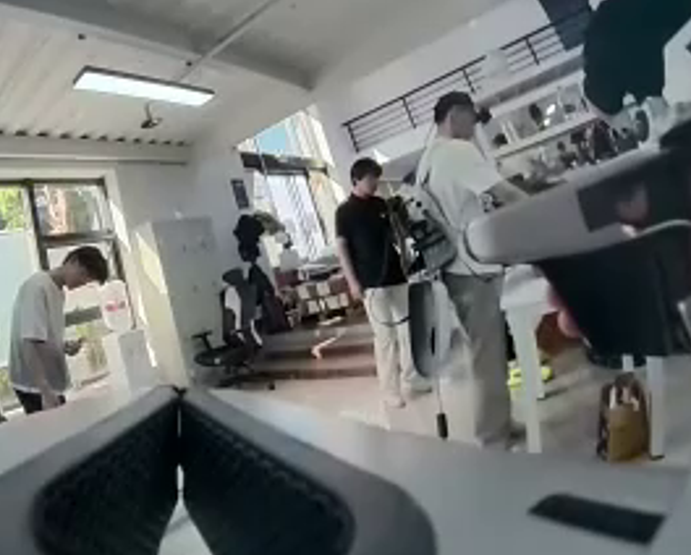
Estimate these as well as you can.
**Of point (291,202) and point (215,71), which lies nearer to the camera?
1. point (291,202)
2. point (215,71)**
2. point (215,71)

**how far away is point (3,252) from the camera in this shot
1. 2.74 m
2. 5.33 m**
1. 2.74 m

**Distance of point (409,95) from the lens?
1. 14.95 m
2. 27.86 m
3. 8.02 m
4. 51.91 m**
3. 8.02 m

